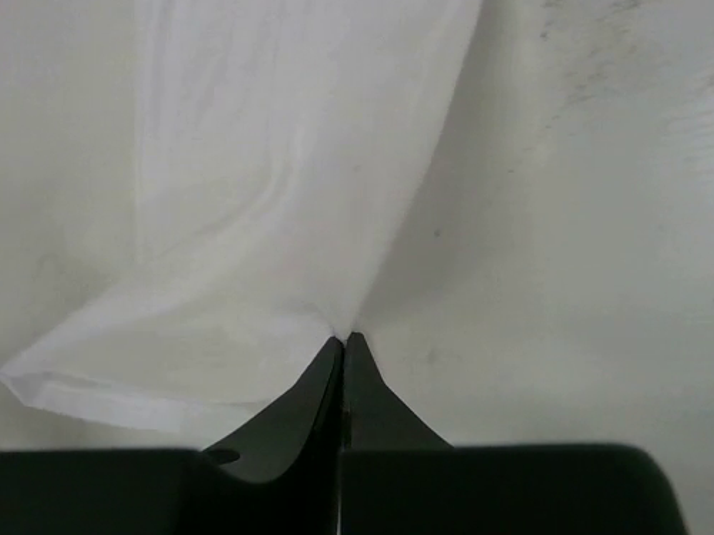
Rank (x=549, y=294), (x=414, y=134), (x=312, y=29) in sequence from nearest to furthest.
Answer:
(x=549, y=294) → (x=414, y=134) → (x=312, y=29)

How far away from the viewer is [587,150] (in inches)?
8.93

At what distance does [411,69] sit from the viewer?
0.917ft

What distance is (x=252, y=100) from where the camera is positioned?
1.159ft

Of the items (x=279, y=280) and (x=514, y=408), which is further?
(x=279, y=280)

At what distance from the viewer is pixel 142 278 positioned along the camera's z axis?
42.6 cm

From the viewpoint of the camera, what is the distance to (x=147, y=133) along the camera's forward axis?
0.427 meters

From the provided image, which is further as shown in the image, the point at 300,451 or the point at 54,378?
the point at 54,378

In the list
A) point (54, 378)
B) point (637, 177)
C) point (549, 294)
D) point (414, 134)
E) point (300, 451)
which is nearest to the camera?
point (300, 451)

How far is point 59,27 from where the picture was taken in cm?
52.3

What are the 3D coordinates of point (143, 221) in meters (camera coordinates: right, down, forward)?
(-0.162, -0.035, 0.428)

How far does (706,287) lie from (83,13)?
52.2 centimetres

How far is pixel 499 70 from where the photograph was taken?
0.251 meters

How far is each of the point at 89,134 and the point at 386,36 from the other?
313 mm

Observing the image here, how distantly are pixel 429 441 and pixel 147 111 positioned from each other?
1.347 ft

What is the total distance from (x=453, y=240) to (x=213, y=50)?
0.736 feet

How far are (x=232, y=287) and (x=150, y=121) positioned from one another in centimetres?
15.7

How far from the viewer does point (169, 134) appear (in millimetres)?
409

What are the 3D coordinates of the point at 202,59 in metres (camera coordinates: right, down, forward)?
(-0.106, -0.142, 0.385)

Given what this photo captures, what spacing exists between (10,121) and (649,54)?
615mm

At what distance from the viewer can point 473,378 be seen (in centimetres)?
25.7

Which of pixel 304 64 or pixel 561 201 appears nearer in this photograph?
pixel 561 201

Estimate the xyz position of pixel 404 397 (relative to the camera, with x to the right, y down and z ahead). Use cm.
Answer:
(2.4, 6.5, 28.0)
